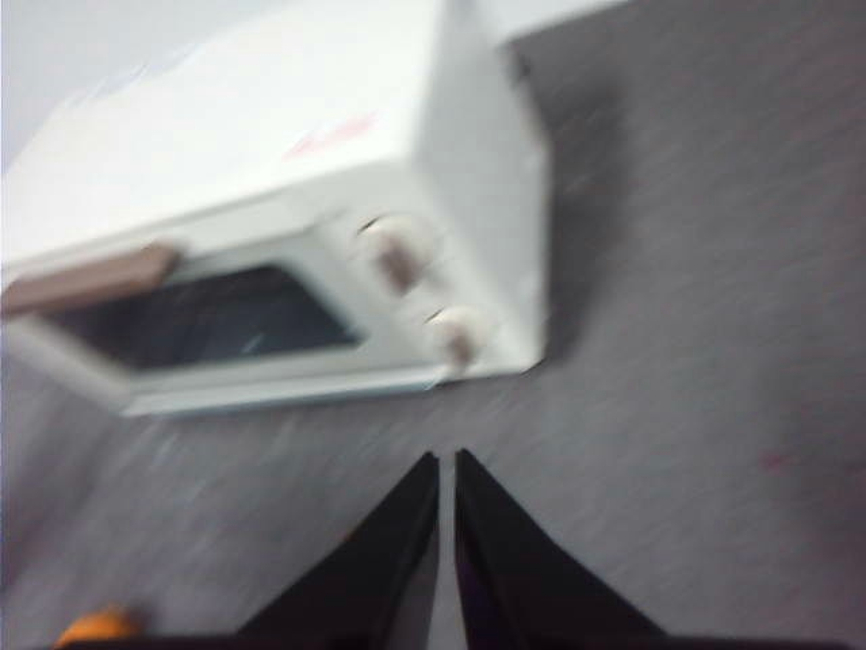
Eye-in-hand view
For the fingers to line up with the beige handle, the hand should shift 157 millimeters left.
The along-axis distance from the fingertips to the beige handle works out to 191 millimeters.
